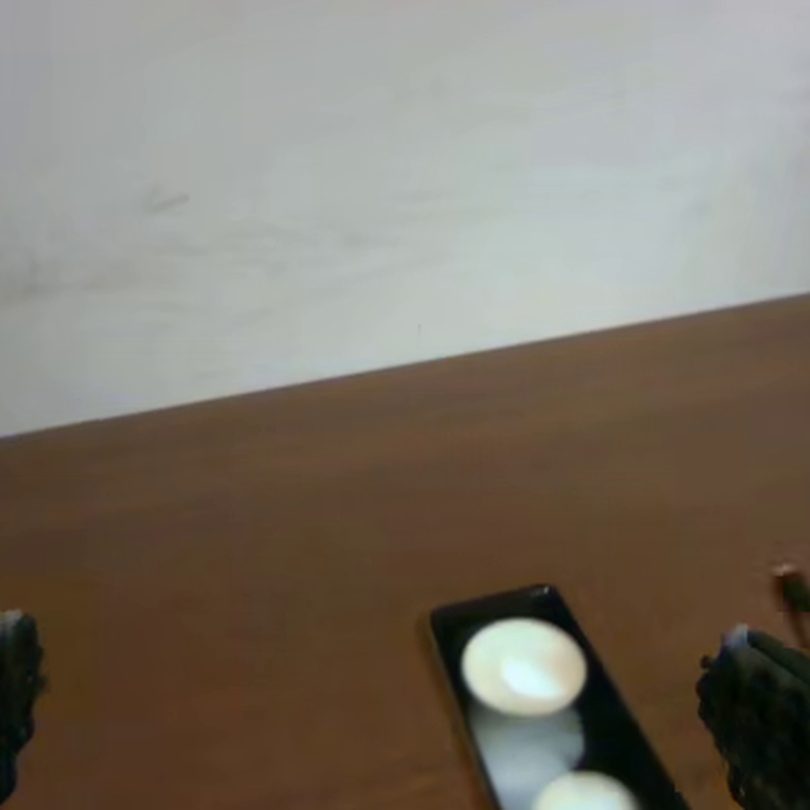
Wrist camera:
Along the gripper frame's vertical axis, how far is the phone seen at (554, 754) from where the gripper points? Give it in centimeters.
down 19.3 centimeters

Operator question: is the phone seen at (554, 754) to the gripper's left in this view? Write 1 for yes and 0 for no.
0

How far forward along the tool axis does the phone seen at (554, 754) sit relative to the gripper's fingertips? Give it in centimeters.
approx. 13.9 centimeters

